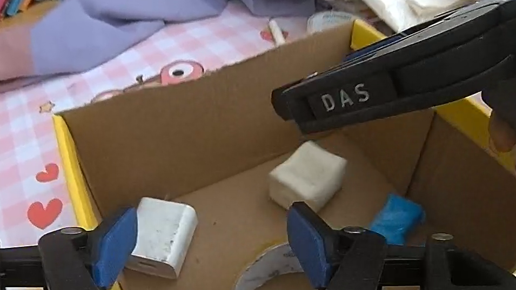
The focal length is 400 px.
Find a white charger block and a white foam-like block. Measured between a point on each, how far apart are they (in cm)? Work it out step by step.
White charger block: pixel (161, 236), depth ≈ 26.6 cm
White foam-like block: pixel (307, 182), depth ≈ 29.1 cm
Difference across the image ≈ 11.0 cm
Depth difference = 29.1 − 26.6 = 2.5 cm
Total distance = √(difference across the image² + depth difference²) = √(11.0² + 2.5²) = 11.3 cm
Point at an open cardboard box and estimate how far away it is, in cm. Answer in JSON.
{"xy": [212, 114], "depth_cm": 29.1}
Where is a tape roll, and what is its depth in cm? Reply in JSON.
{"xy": [266, 273], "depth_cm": 25.3}
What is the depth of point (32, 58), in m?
0.458
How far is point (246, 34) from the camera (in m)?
0.532
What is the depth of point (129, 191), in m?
0.299
